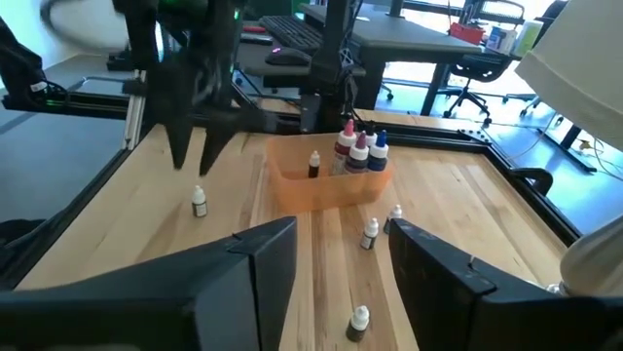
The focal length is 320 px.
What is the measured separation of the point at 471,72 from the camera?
2983mm

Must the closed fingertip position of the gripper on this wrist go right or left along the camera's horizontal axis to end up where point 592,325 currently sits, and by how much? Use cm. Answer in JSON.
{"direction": "right", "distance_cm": 2.2}

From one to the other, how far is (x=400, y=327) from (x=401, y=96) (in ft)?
10.76

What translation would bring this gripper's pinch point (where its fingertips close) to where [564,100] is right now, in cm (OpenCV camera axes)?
(12.9, -6.1, 6.8)

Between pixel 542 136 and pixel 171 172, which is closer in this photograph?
pixel 171 172

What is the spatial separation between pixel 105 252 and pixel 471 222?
523 millimetres

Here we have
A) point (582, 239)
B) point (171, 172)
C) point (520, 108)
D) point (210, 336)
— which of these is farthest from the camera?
point (520, 108)

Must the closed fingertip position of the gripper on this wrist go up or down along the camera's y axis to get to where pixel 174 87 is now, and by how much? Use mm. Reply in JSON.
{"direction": "up", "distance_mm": 107}

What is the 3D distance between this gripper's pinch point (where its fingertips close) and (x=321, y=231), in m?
0.35

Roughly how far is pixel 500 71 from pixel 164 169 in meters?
3.25

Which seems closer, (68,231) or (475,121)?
(68,231)

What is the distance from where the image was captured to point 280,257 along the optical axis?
82 mm

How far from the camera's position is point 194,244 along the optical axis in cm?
40.2

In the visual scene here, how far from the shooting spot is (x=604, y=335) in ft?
0.12

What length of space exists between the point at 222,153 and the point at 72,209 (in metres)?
0.24

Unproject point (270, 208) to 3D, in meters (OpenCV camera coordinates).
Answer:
(-0.073, 0.049, 0.478)

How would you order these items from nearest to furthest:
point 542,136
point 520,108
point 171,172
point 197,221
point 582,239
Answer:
point 582,239 < point 197,221 < point 171,172 < point 542,136 < point 520,108

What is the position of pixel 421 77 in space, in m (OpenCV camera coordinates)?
(1.127, -1.065, 3.415)

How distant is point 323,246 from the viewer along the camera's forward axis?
0.43 metres

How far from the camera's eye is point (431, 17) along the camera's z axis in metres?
3.08

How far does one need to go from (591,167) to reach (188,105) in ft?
11.03

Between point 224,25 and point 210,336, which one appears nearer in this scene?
point 210,336

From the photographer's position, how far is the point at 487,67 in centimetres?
295.7

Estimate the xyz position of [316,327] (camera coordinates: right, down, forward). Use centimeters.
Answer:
(-0.1, 16.1, 33.4)

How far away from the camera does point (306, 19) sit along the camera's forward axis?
118.7 cm

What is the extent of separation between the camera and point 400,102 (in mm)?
3180

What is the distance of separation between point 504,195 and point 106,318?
26.45 inches
